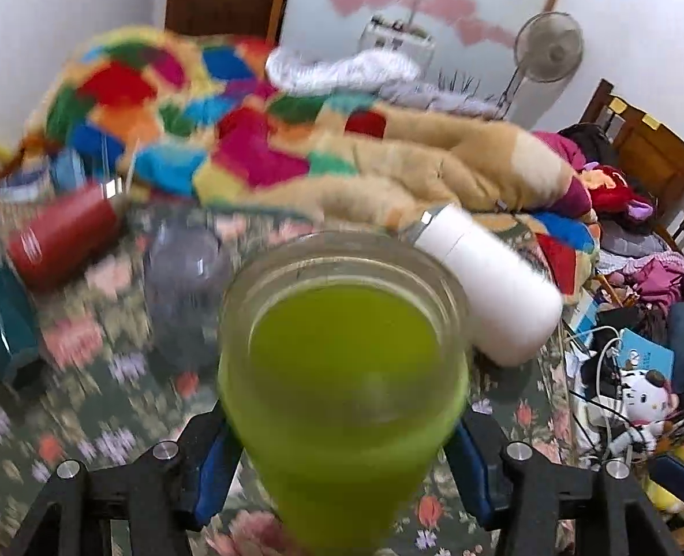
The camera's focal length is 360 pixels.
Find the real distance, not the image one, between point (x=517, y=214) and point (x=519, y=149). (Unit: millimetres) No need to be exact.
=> 132
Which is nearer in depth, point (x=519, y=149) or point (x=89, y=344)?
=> point (x=89, y=344)
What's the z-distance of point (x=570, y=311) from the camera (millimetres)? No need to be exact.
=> 667
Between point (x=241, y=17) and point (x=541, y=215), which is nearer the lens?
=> point (x=541, y=215)
